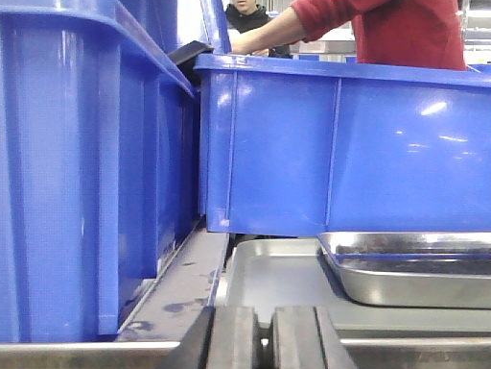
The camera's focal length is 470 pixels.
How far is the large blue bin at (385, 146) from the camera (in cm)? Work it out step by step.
Actual size: about 16.7 cm
Endpoints: (385, 65), (385, 230)
Size in the image = 230 - 65 = 165 px
Depth = focal length * actual size / size in the image = 470 * 16.7 / 165 = 47.6 cm
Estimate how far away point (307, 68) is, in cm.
44.9
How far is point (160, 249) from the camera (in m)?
0.354
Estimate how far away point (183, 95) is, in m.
0.456
